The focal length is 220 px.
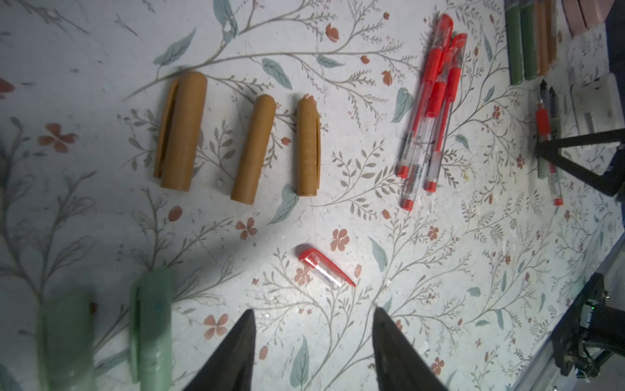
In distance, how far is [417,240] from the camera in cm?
19.7

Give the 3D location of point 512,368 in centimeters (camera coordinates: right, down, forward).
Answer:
(25.2, 20.3, 27.5)

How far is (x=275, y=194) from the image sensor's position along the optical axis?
14.0 centimetres

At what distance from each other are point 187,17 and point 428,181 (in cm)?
20.6

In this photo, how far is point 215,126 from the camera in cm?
12.4

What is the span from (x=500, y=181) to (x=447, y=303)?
150 millimetres

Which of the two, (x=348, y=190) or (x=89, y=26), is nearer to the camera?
(x=89, y=26)

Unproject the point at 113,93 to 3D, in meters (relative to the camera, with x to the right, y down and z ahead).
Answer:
(-0.095, -0.046, 0.105)

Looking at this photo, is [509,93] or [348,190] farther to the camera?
[509,93]

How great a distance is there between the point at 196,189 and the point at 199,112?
1.49 inches

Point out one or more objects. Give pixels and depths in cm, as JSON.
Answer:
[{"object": "small red pen cap", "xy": [326, 267], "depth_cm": 15.6}]

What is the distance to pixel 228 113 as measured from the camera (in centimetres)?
12.7

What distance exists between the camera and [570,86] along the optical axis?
0.336 meters

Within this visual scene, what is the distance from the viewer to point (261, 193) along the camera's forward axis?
136 millimetres

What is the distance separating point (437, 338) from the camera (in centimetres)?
21.1

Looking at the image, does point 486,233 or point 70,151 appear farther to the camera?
point 486,233

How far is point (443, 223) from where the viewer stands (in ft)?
0.698

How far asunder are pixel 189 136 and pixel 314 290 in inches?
4.65
